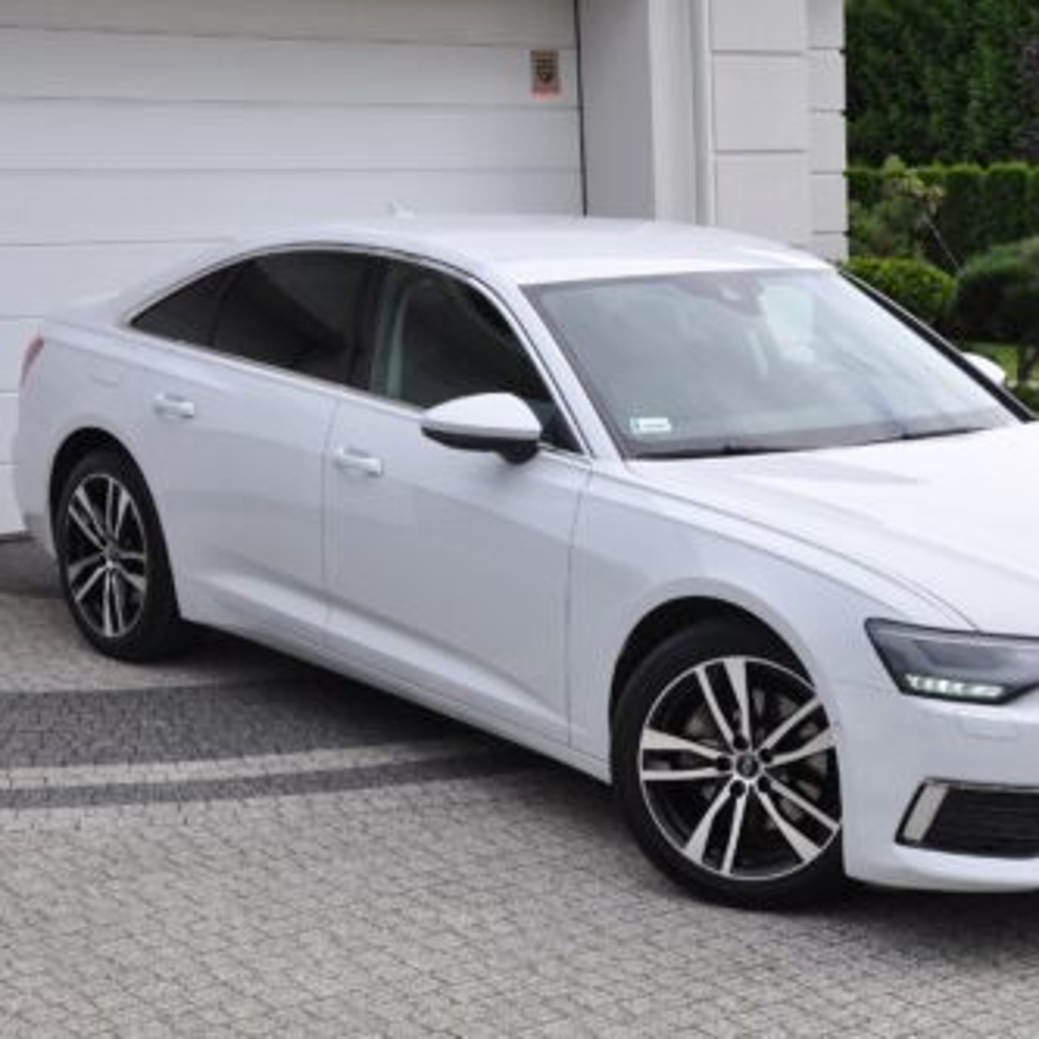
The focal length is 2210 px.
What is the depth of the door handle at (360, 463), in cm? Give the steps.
Edge pixels: (331, 454), (383, 469)
Physical span ≈ 14.8 cm
Apparent span = √((383 - 331)² + (469 - 454)²) = 54 px
Depth = focal length · physical span / apparent span = 2210 · 14.8 / 54 = 605.7 cm
